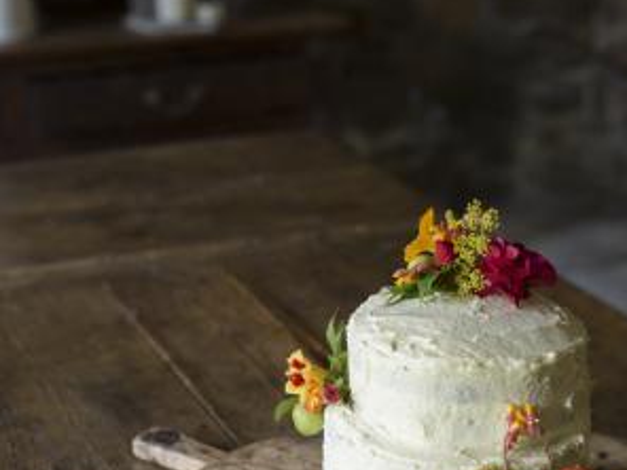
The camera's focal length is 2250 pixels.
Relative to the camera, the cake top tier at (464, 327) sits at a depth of 1.5 m.
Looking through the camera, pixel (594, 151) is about 4.3 m away.
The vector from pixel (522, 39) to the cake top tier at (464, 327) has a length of 2.7 m.
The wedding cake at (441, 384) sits 1.5 m from the camera.
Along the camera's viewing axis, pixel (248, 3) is 3.8 m out.
